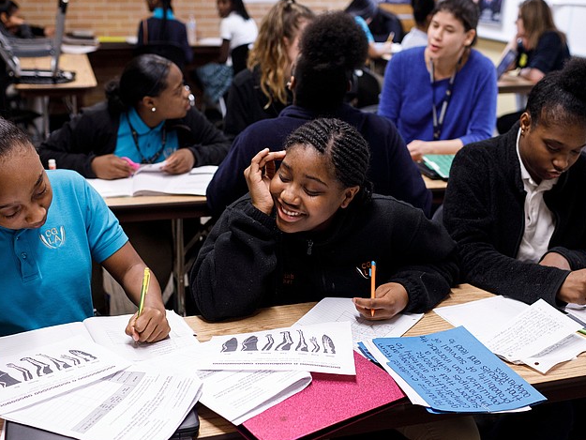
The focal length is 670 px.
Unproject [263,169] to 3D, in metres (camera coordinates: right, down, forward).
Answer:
(-0.07, -0.13, 1.69)

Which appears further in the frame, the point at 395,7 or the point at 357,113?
the point at 395,7

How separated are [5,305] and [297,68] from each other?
1077 millimetres

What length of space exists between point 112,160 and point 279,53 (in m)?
0.90

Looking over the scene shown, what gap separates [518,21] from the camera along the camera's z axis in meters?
5.25

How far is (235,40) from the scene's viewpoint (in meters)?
5.93

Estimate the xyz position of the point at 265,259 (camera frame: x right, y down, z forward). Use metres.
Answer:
(-0.06, 0.09, 1.52)

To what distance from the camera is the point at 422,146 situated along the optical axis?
2832 mm

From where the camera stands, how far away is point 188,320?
149 cm

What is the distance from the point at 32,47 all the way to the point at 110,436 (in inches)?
176

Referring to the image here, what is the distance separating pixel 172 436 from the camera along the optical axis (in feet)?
3.48

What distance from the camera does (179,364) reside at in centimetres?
127

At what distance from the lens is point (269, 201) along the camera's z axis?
5.24ft

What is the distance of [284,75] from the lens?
9.26 ft

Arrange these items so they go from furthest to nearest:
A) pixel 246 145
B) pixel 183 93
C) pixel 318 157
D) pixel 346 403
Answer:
1. pixel 183 93
2. pixel 246 145
3. pixel 318 157
4. pixel 346 403

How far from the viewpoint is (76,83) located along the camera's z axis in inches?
170

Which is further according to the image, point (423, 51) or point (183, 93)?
point (423, 51)

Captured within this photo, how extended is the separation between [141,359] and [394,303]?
57 cm

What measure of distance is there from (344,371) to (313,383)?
6 cm

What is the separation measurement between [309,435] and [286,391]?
0.38 feet

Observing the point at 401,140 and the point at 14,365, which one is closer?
the point at 14,365

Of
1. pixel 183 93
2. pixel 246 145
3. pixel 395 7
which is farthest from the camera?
pixel 395 7

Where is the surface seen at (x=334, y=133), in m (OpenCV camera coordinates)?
(0.09, -0.20, 1.55)
